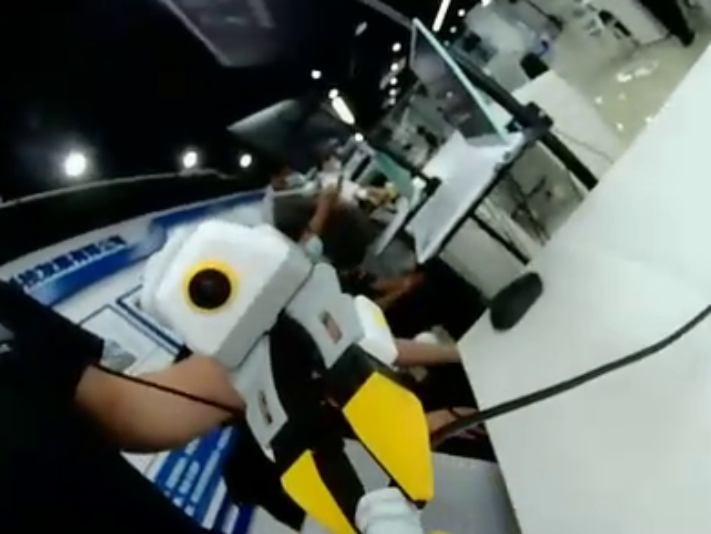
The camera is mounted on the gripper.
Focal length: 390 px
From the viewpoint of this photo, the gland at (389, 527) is 4 inches away.
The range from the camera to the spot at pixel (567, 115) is 64 inches.
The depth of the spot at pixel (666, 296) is 11 inches.
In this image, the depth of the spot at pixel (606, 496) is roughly 8 inches.
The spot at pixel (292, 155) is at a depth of 47 inches.
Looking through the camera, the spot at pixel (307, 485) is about 5 inches away.
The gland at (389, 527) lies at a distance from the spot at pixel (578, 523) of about 9 inches.
